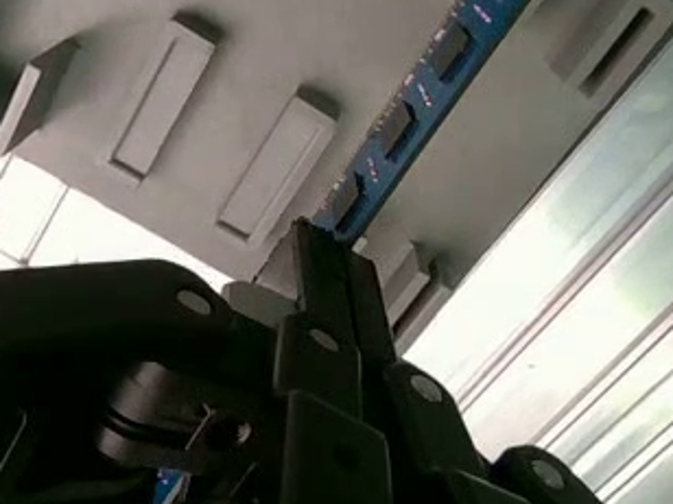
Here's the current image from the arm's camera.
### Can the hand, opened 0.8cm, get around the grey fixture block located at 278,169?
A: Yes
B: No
B: No

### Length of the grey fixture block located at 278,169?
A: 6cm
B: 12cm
A: 6cm

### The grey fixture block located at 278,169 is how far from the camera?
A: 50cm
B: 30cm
B: 30cm

